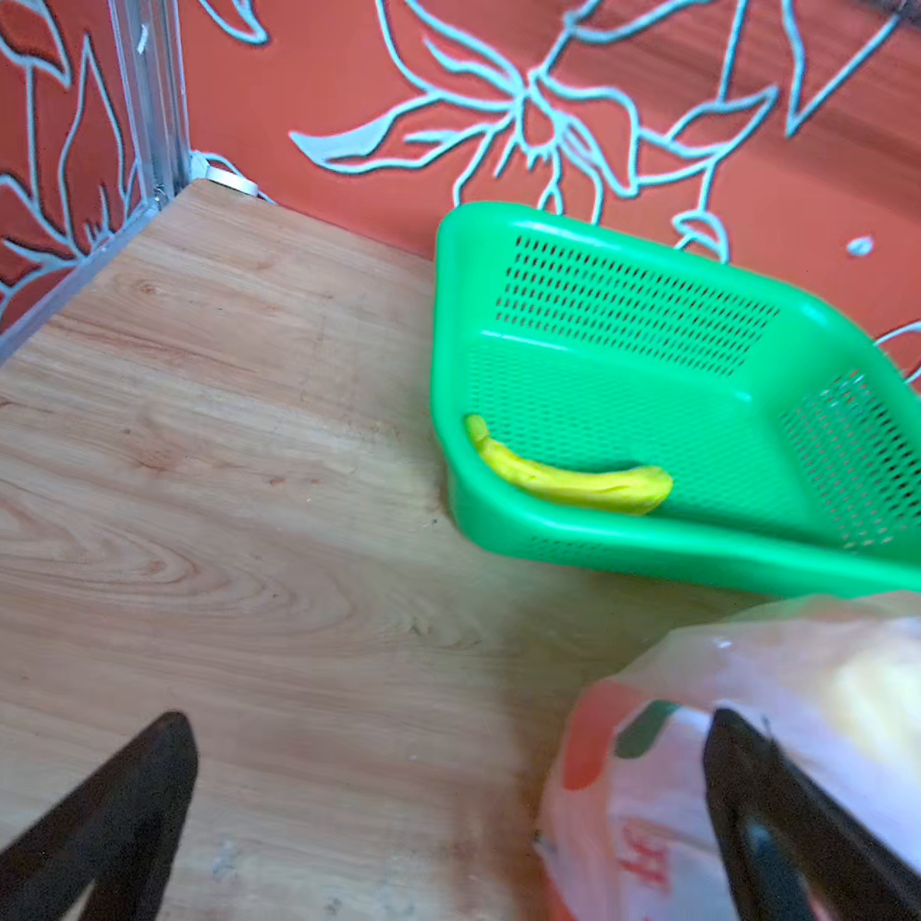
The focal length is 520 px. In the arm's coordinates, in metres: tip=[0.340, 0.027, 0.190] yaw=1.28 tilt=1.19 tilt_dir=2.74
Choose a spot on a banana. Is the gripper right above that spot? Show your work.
Banana: pixel (630, 490)
Going straight down, the gripper lands at: (339, 847)
Gap right in the image ~ 0.166 m
Gap up in the image ~ 0.177 m
Image right, in the arm's axes = (cos(yaw), sin(yaw)) = (cos(1.28), sin(1.28)) = (0.287, 0.958)
Image up, in the arm's axes = (-sin(yaw), cos(yaw)) = (-0.958, 0.287)
Move = gap right * image right + gap up * image up = 0.166 * (0.287, 0.958) + 0.177 * (-0.958, 0.287) = (-0.122, 0.210) m
Goal = tip + move = (0.340, 0.027) + (-0.122, 0.210) = (0.218, 0.237) m
Distance to move = sqrt((-0.122)**2 + 0.210**2) = 0.243 m
Lined up (within 0.02 m)? 0.243 >= 0.02, so no
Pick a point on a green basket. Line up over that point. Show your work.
Green basket: pixel (625, 353)
Going straight down, the gripper lands at: (339, 847)
Gap right in the image ~ 0.211 m
Gap up in the image ~ 0.334 m
Image right, in the arm's axes = (cos(yaw), sin(yaw)) = (cos(1.28), sin(1.28)) = (0.287, 0.958)
Image up, in the arm's axes = (-sin(yaw), cos(yaw)) = (-0.958, 0.287)
Move = gap right * image right + gap up * image up = 0.211 * (0.287, 0.958) + 0.334 * (-0.958, 0.287) = (-0.259, 0.298) m
Goal = tip + move = (0.340, 0.027) + (-0.259, 0.298) = (0.081, 0.325) m
Distance to move = sqrt((-0.259)**2 + 0.298**2) = 0.395 m
Lined up before the move (within 0.02 m)? 0.395 >= 0.02, so no
